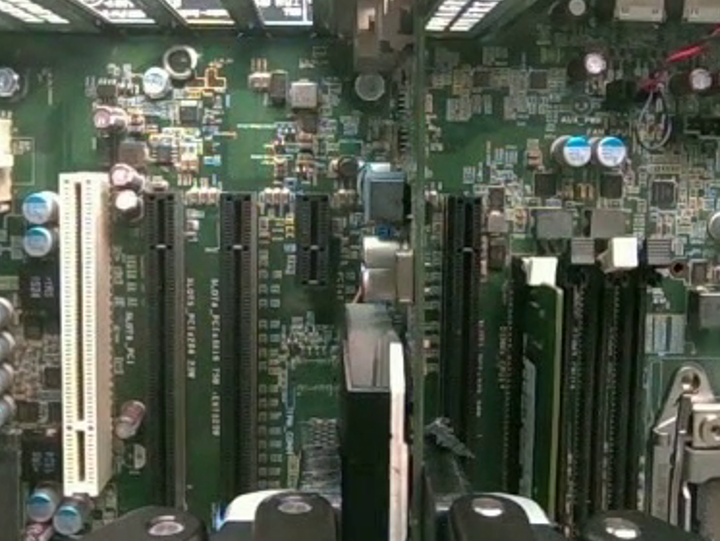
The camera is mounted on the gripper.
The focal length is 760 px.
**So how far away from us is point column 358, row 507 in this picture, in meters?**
0.135 metres.

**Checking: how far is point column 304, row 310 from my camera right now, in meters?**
0.214 metres.

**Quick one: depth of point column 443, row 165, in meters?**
0.211 metres.

